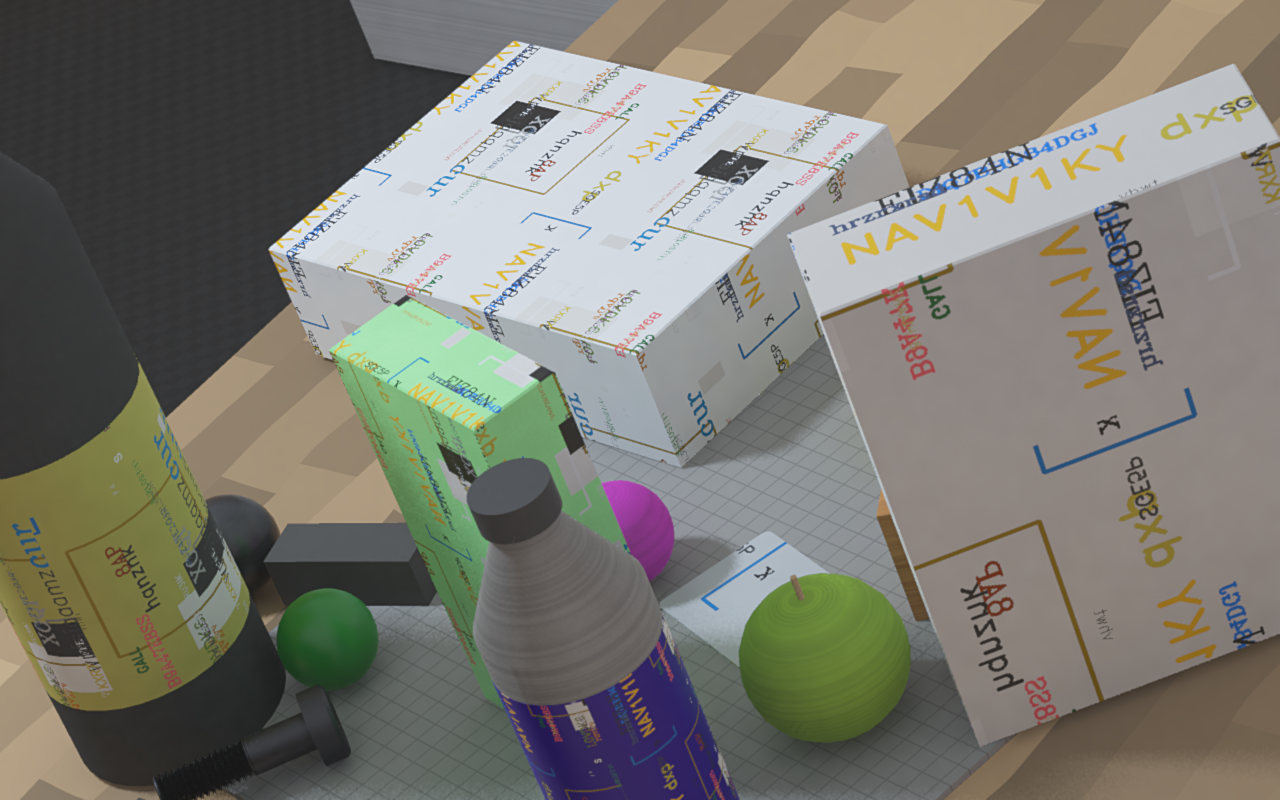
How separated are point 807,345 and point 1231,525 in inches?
12.11

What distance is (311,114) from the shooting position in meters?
3.75

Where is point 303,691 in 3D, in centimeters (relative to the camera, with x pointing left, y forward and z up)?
(12.8, 173.0, -11.1)

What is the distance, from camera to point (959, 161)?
193.8 cm

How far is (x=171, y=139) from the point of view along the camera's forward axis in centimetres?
379.7

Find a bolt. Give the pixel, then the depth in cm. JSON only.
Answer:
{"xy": [263, 750], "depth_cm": 172.5}

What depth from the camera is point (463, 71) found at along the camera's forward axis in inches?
146.28

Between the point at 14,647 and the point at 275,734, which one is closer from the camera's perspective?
the point at 275,734

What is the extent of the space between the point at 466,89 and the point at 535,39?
1631 millimetres

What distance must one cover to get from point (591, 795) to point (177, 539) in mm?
235

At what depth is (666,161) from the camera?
189.4 centimetres

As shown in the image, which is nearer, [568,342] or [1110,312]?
[1110,312]

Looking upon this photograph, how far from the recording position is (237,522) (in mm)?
1827

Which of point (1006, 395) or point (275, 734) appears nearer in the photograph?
point (1006, 395)

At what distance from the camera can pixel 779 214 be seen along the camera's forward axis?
1.83 metres

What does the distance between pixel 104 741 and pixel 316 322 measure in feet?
0.88

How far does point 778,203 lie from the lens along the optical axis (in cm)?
184.0

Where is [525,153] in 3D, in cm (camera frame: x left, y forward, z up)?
(4.9, 193.6, 10.5)

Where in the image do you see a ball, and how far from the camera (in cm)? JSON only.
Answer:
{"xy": [327, 639], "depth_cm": 174.9}
